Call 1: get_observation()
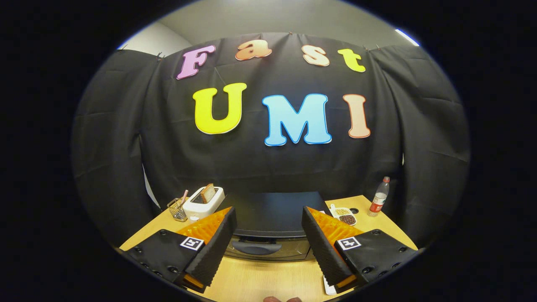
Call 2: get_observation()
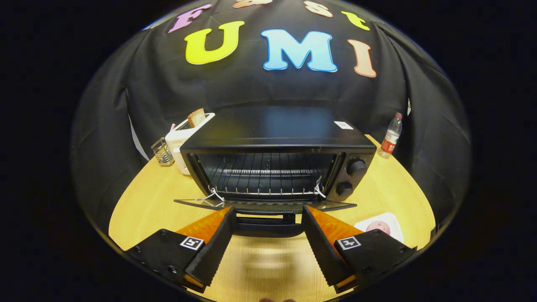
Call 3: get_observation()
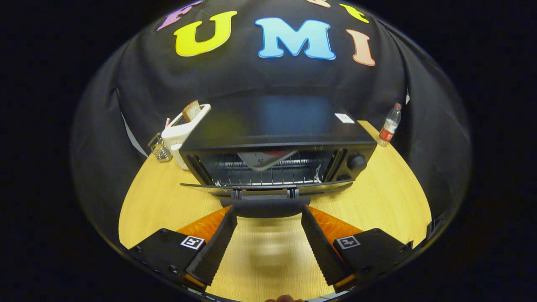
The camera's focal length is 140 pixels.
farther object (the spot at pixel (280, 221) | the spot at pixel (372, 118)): the spot at pixel (372, 118)
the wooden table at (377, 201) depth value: 25cm
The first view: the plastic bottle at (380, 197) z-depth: 41cm
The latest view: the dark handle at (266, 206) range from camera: 14cm
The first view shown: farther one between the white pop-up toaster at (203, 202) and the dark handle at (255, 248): the white pop-up toaster
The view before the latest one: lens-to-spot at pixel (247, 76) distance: 49cm
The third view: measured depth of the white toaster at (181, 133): 25cm
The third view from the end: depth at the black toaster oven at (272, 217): 31cm
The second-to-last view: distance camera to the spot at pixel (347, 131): 22cm
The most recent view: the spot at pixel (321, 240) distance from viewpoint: 7cm
